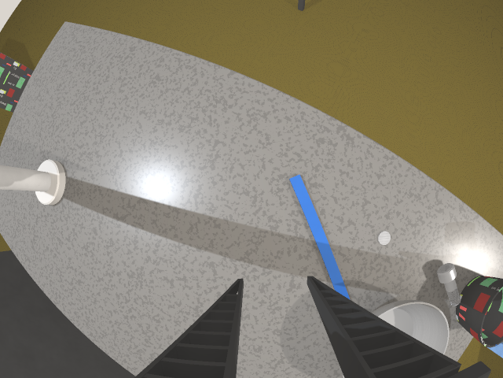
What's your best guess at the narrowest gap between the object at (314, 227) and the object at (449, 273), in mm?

147

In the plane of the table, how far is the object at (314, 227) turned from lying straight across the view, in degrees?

67

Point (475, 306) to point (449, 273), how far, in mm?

79

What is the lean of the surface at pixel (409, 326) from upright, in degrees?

89

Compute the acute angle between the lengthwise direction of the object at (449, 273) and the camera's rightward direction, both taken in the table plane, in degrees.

61

